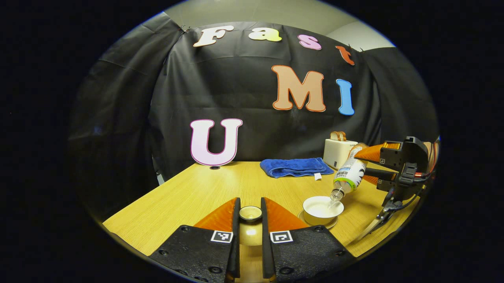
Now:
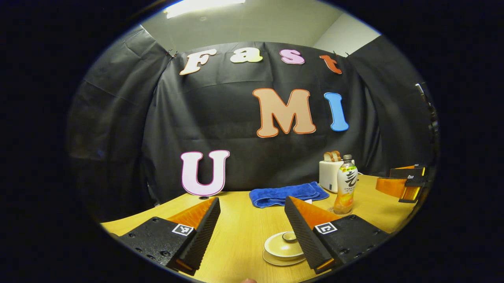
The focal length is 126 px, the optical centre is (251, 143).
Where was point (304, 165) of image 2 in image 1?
[312, 140]
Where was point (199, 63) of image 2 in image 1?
[215, 36]
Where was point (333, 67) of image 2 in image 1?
[347, 58]
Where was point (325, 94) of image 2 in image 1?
[337, 80]
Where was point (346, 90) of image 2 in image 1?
[356, 80]
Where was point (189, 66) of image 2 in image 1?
[203, 39]
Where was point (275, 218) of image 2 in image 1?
[292, 188]
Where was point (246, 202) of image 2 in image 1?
[259, 172]
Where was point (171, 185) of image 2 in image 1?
[178, 155]
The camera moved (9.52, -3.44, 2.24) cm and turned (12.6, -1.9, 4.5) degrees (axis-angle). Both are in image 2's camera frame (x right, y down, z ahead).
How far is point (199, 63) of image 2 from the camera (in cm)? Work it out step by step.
Match in image 1: (215, 36)
Lens distortion: too large to triangulate
Depth by eye ~ 75.6 cm
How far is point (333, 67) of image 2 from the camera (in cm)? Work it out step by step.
Match in image 1: (347, 58)
Lens distortion: too large to triangulate
Depth by eye ~ 73.2 cm
